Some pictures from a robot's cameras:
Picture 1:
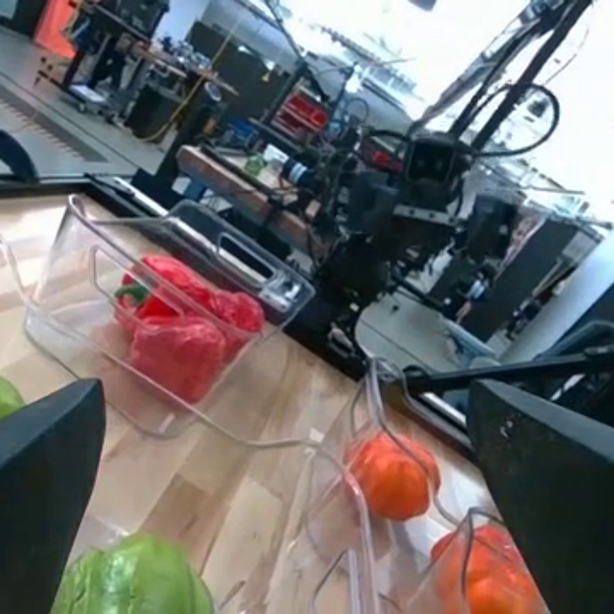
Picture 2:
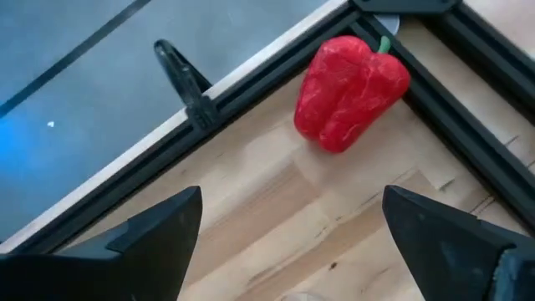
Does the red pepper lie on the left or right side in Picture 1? left
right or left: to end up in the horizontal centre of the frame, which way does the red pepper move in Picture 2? left
